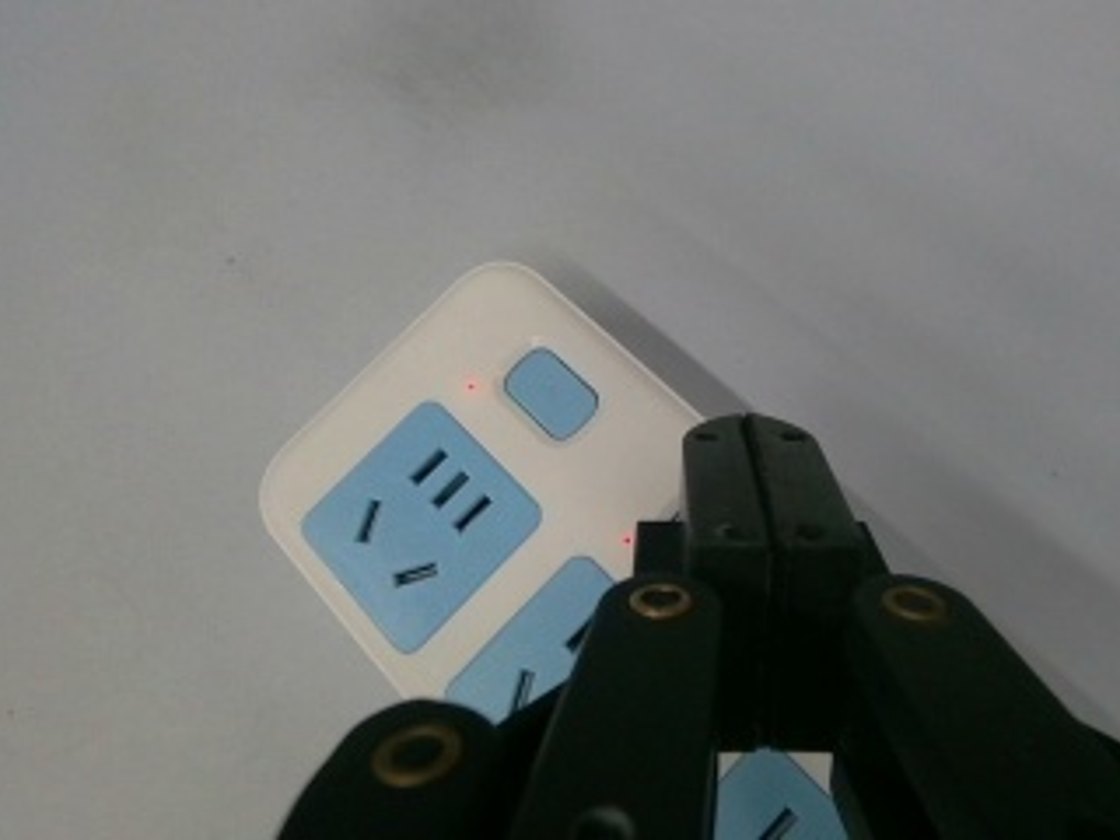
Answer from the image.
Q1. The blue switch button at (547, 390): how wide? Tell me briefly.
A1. The breadth of the blue switch button at (547, 390) is about 0.4 inches.

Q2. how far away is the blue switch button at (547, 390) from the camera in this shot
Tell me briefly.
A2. The range from the camera to the blue switch button at (547, 390) is 5.5 inches.

